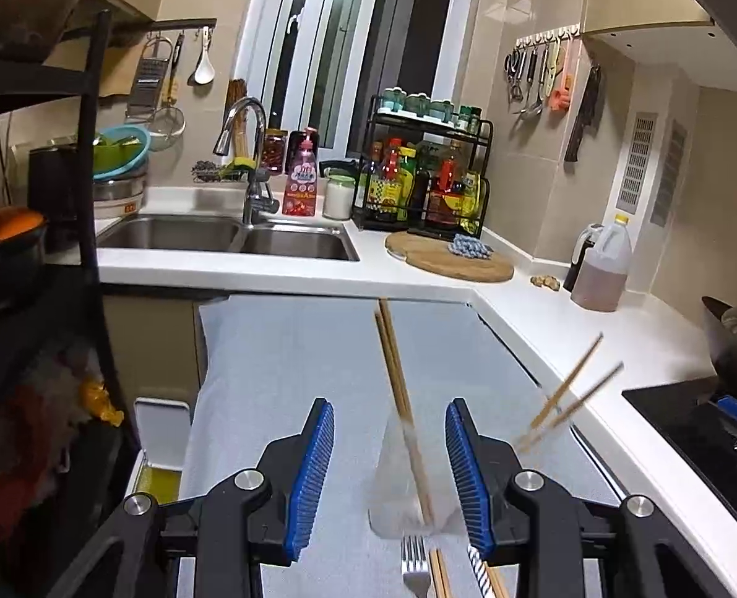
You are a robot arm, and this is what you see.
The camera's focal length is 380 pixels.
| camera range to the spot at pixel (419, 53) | 116.0 cm |
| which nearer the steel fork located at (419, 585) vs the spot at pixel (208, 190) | The steel fork located at (419, 585) |
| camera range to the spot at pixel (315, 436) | 9.7 cm |
